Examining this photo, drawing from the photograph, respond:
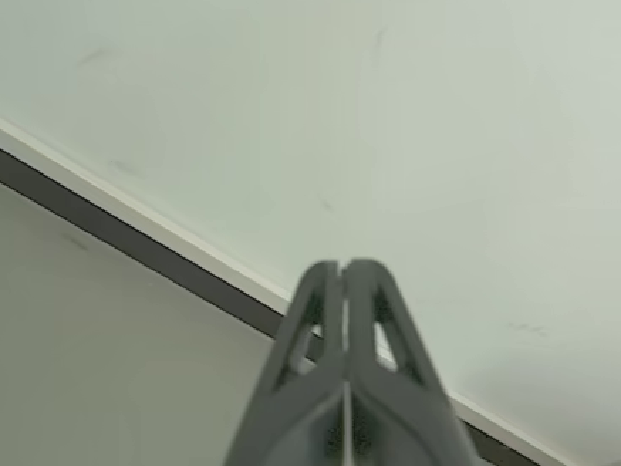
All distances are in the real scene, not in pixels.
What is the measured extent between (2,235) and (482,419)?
24.63 inches

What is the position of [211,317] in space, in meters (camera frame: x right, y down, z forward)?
(-0.117, 0.100, 0.825)

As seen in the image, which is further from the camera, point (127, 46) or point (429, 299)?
point (429, 299)

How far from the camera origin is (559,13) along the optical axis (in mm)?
611

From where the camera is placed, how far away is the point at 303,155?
0.714m

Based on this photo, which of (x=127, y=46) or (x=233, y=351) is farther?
(x=233, y=351)

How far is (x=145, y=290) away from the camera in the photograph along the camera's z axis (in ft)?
2.592

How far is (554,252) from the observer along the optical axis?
75.9cm

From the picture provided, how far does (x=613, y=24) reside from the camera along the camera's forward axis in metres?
0.613

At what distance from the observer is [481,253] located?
769 millimetres

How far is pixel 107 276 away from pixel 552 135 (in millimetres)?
493

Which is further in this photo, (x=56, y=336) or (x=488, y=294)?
(x=488, y=294)

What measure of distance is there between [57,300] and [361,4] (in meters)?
0.416

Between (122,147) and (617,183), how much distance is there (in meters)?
0.512

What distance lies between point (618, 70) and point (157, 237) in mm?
504

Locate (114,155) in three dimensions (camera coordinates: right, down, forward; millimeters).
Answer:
(-205, -81, 732)

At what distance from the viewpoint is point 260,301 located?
32.28 inches

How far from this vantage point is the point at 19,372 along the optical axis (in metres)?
0.631

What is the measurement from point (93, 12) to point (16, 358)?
1.071 feet

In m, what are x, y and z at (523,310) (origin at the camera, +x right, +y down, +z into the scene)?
(0.251, 0.091, 0.811)

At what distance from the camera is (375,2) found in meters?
0.618
